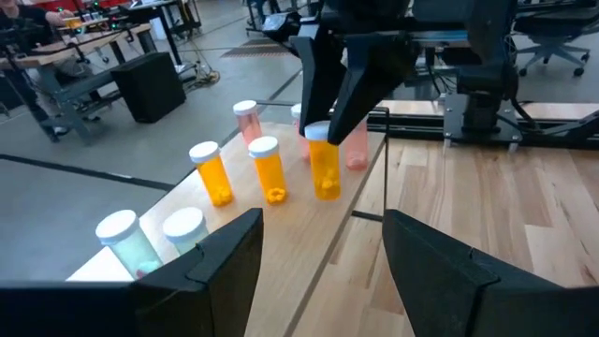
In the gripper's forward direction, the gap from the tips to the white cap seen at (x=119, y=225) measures 8.6 cm.
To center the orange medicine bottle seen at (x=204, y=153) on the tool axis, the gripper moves 9.8 cm left and 2.3 cm down.
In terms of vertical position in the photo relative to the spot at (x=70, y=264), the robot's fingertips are further up.
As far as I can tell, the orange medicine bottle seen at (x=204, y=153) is 27.3 cm from the camera.
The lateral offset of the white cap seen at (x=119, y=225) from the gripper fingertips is 13.7 cm left.
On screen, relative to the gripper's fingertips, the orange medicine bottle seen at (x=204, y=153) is higher.
